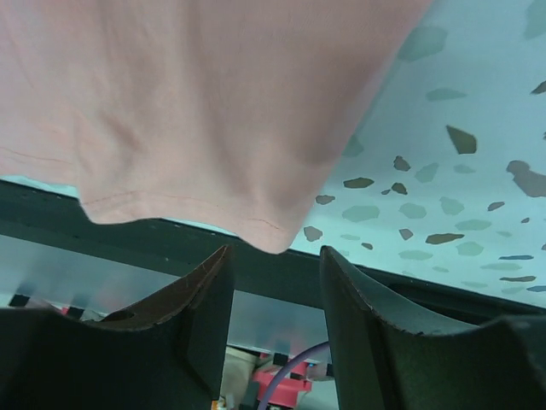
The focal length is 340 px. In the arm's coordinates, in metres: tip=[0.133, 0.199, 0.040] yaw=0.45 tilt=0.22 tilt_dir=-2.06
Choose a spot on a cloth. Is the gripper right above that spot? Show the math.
Cloth: pixel (207, 111)
Going straight down, the gripper lands at: (289, 190)
Gap right in the picture ≈ -0.034 m
Gap up in the picture ≈ 0.044 m
Picture right, in the arm's axes = (cos(yaw), sin(yaw)) = (cos(0.45), sin(0.45)) = (0.900, 0.435)
Picture up, in the arm's axes = (-sin(yaw), cos(yaw)) = (-0.435, 0.900)
Move = gap right · picture right + gap up · picture up = -0.034 · (0.900, 0.435) + 0.044 · (-0.435, 0.900) = (-0.050, 0.025) m
Goal = tip + move = (0.133, 0.199) + (-0.050, 0.025) = (0.083, 0.224) m
Length of the move = √((-0.050)² + 0.025²) = 0.056 m
Lined up (within 0.02 m)? 0.056 ≥ 0.02, so no
